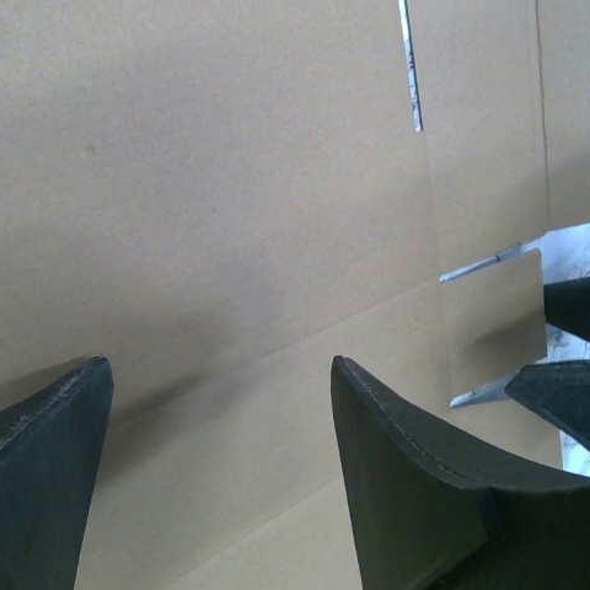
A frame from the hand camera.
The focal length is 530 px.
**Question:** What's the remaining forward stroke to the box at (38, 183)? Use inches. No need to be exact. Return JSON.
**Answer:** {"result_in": 1}

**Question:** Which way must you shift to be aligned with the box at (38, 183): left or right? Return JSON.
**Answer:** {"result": "left"}

